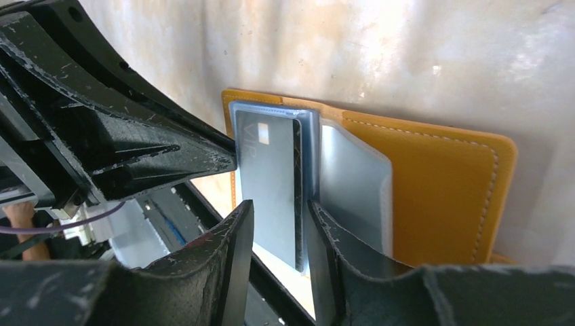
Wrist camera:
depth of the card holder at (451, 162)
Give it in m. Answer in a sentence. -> The depth is 0.098 m.
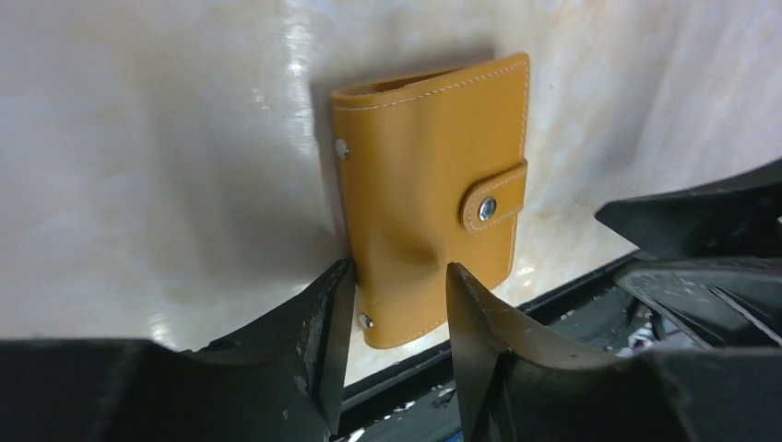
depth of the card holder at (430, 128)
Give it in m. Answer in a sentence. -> The depth is 0.124 m.
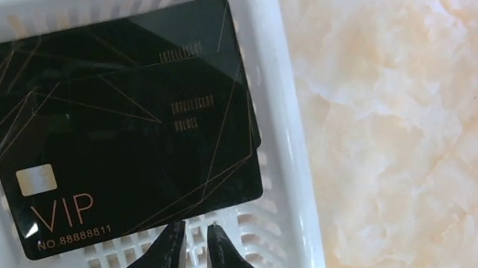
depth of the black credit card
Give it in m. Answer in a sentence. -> The depth is 0.129 m.
